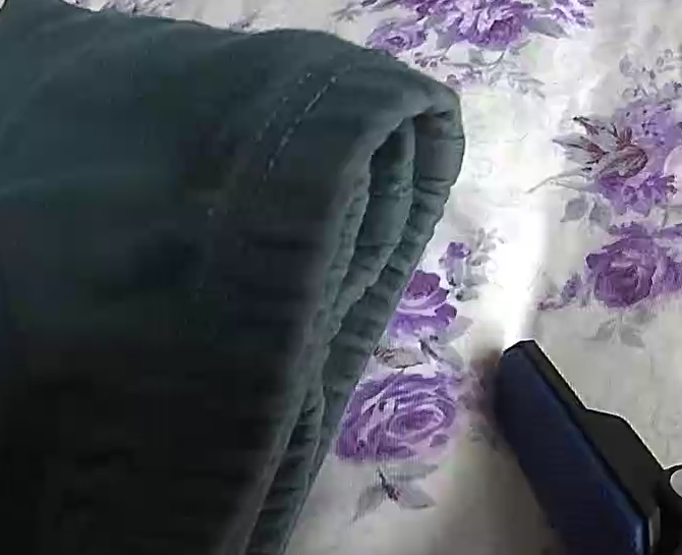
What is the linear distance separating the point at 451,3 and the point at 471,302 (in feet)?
0.30

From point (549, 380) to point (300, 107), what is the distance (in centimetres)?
5.7

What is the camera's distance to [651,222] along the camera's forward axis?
0.375ft

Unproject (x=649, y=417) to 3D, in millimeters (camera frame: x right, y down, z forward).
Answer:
(53, 25, 97)

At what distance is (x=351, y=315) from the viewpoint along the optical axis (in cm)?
10.7

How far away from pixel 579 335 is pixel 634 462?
0.04 m

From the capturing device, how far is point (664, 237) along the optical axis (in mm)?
112

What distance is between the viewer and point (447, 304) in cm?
11.9

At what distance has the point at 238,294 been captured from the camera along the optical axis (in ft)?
0.28

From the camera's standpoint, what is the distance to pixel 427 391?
112mm

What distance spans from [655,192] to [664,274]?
19 millimetres

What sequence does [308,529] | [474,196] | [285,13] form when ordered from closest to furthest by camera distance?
[308,529]
[474,196]
[285,13]

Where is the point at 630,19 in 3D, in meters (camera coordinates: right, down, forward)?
(0.079, -0.064, 0.143)

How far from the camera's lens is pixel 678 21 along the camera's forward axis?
13.8 cm

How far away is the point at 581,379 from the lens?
0.10m

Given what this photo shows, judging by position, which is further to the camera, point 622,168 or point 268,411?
point 622,168

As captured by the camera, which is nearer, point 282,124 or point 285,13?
point 282,124
